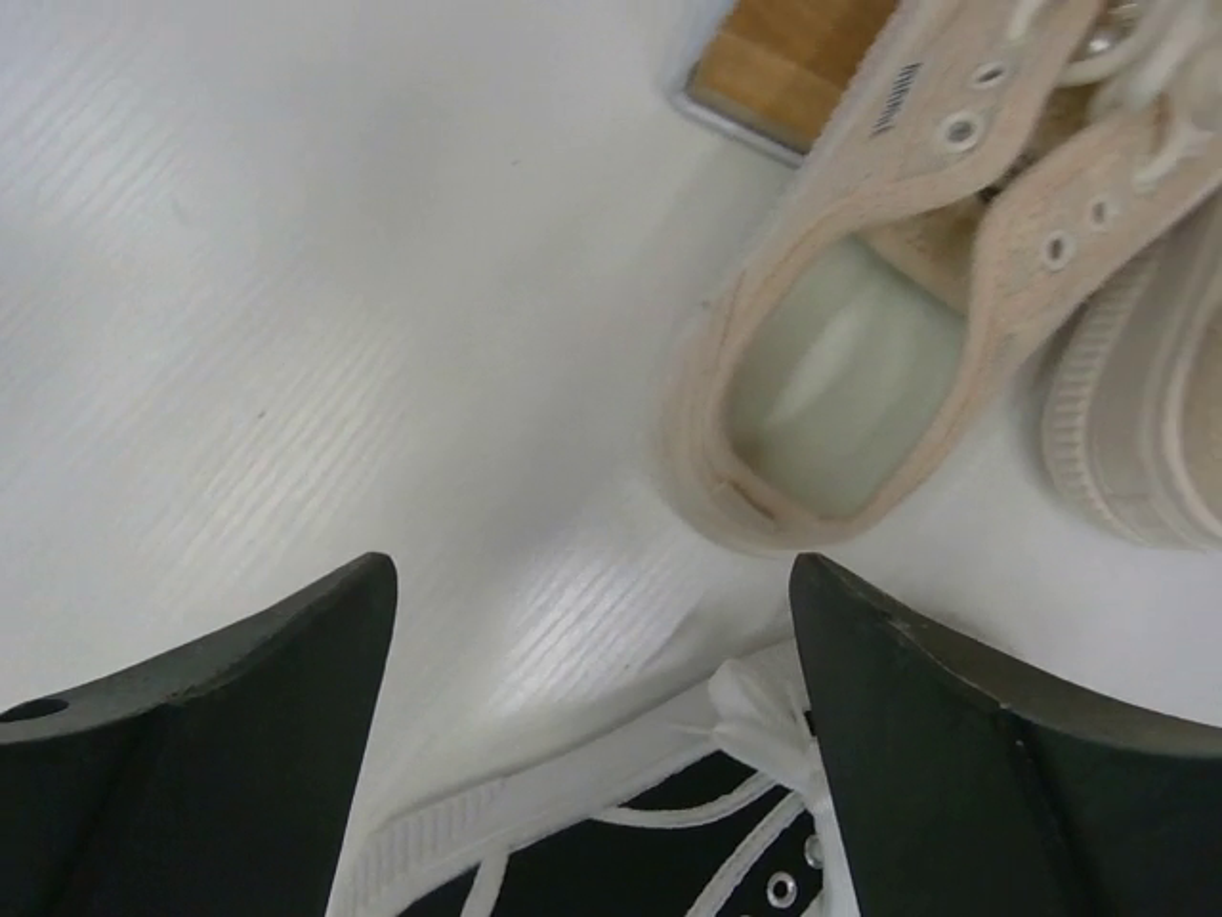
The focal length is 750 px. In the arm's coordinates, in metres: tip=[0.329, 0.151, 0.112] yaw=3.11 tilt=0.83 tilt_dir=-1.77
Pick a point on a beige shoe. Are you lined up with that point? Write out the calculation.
Beige shoe: at (1135, 402)
Where the gripper would land if it went straight down: (542, 511)
Error right in the picture ≈ 0.170 m
Error up in the picture ≈ 0.035 m
Picture right, in the arm's axes = (cos(yaw), sin(yaw)) = (cos(3.11), sin(3.11)) = (-1.000, 0.032)
Picture up, in the arm's axes = (-sin(yaw), cos(yaw)) = (-0.032, -1.000)
Move = error right × picture right + error up × picture up = 0.170 × (-1.000, 0.032) + 0.035 × (-0.032, -1.000) = (-0.171, -0.030) m
Target = tip + move = (0.329, 0.151) + (-0.171, -0.030) = (0.158, 0.121) m
Distance to move = √((-0.171)² + (-0.030)²) = 0.174 m
Lined up (within 0.02 m)? 0.174 ≥ 0.02, so no
